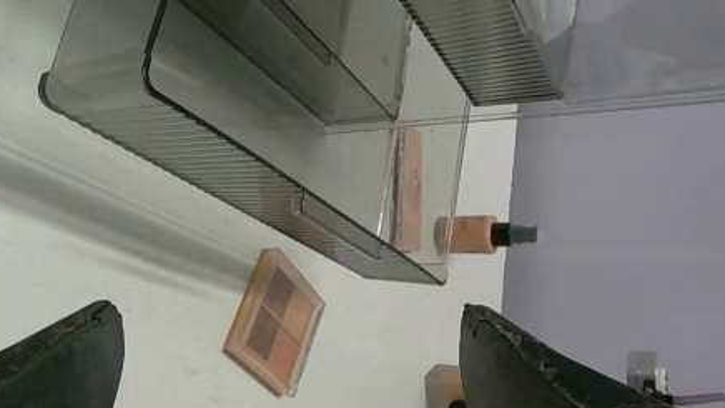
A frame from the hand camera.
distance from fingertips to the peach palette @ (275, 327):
10 in
